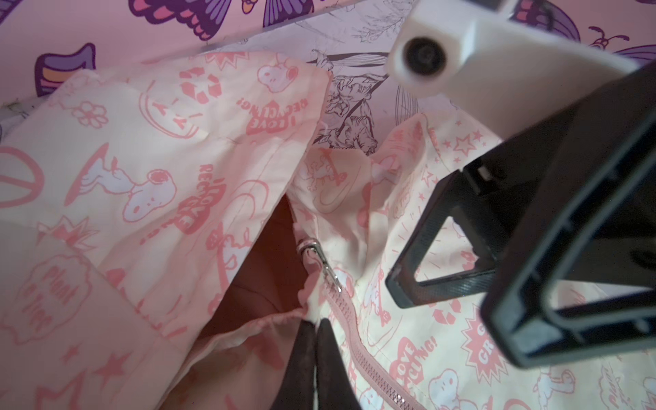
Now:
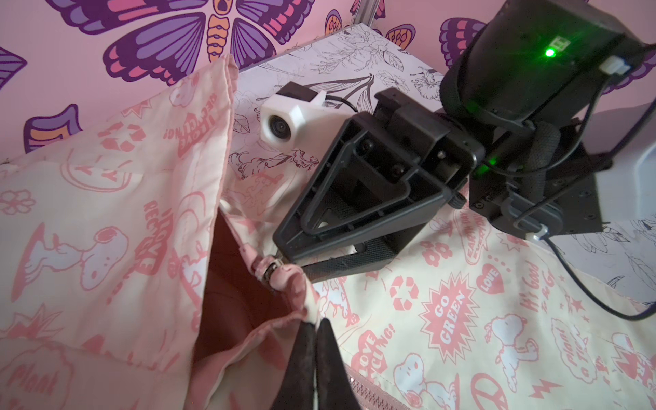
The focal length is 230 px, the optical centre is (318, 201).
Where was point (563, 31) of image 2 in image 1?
moved
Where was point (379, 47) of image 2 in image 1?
hidden
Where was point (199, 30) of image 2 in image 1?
out of view
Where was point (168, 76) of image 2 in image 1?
[196, 22]
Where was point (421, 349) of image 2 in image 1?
[458, 365]
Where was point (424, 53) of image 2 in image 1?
hidden
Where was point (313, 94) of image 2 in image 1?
moved
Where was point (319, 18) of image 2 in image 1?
out of view
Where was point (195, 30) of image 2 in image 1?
out of view
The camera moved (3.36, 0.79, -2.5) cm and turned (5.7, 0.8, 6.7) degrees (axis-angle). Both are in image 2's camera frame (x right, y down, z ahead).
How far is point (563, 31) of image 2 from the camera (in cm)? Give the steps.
In image 1: it moved, so can't triangulate
Depth: about 9.7 cm
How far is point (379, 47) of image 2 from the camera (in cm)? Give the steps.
In image 1: hidden, so can't triangulate
Depth: about 48.4 cm
